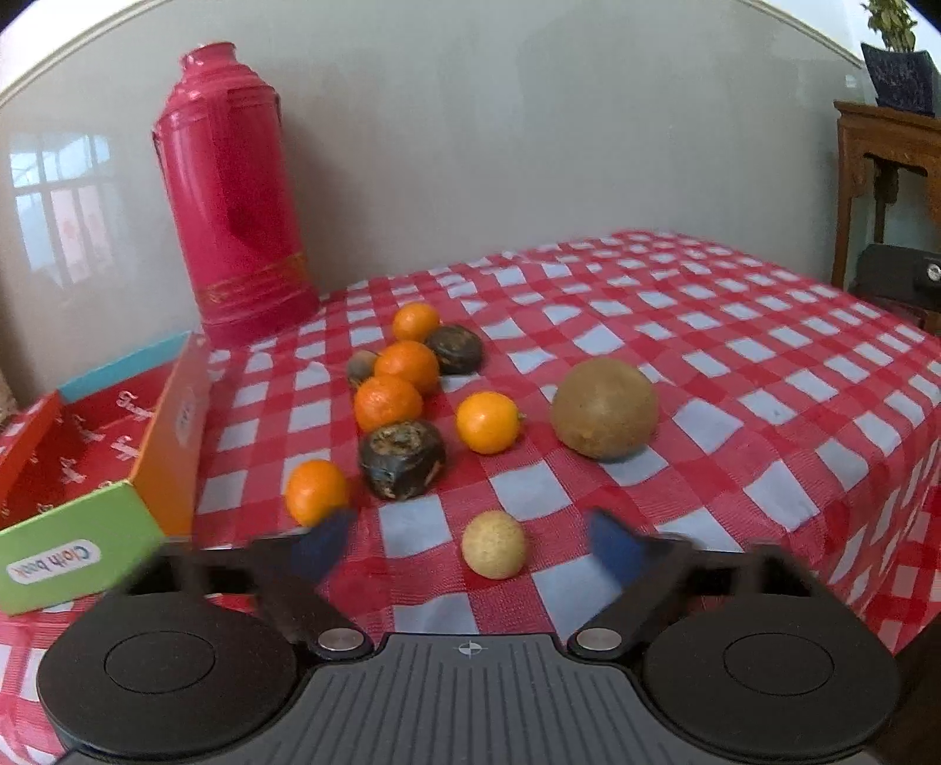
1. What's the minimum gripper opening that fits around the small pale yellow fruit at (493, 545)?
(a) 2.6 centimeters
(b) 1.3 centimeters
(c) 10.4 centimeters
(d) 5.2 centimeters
a
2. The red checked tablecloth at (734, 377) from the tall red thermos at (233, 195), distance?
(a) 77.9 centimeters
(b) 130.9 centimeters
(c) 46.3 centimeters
c
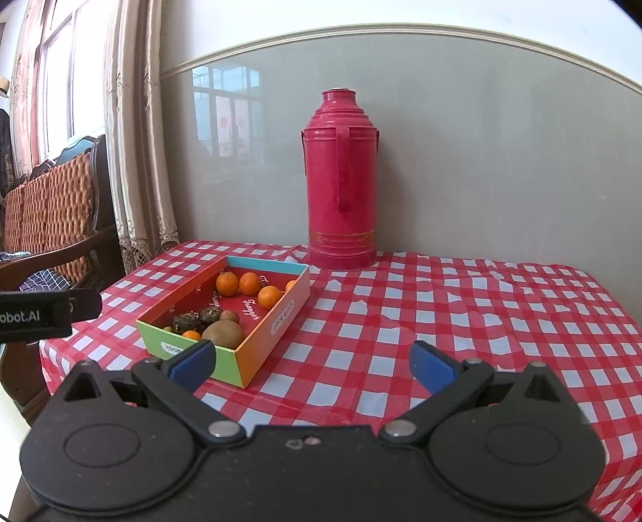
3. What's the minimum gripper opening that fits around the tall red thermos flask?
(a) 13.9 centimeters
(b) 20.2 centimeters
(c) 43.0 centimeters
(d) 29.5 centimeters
a
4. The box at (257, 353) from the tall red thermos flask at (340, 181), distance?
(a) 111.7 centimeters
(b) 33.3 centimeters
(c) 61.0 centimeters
b
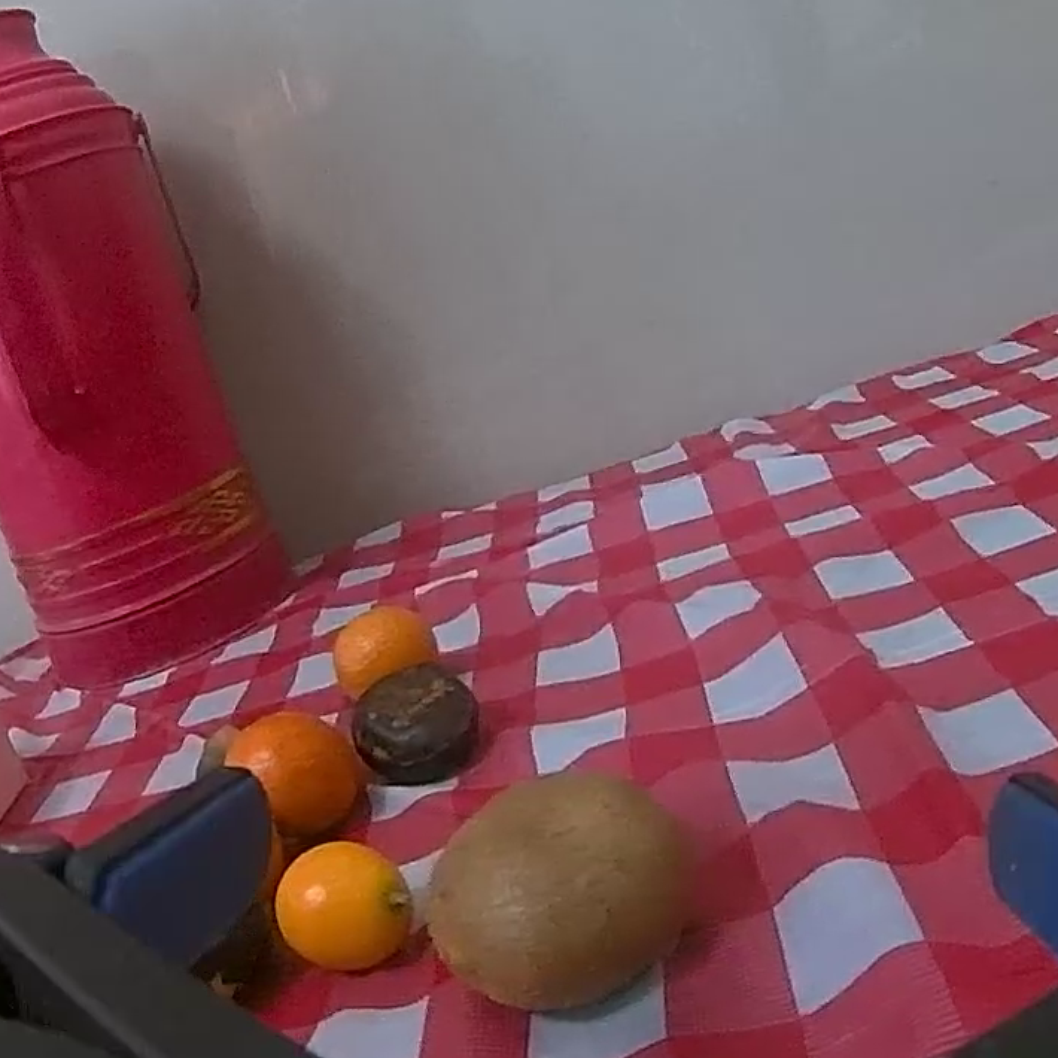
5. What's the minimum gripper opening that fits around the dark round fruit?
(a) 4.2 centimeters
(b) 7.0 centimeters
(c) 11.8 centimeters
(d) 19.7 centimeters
a
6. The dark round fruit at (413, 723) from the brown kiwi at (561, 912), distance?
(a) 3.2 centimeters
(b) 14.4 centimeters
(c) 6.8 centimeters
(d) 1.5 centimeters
b
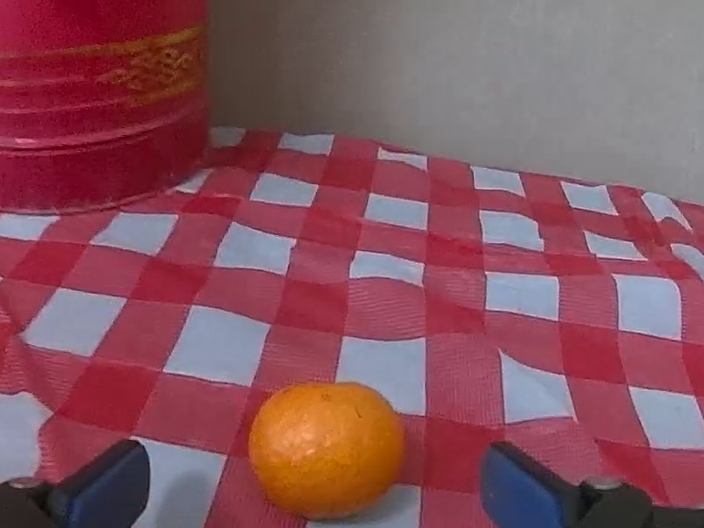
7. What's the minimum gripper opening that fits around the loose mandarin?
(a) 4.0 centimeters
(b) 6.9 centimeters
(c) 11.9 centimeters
a
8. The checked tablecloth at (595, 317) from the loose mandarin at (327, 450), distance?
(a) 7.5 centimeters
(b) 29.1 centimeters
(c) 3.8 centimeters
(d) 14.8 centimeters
d
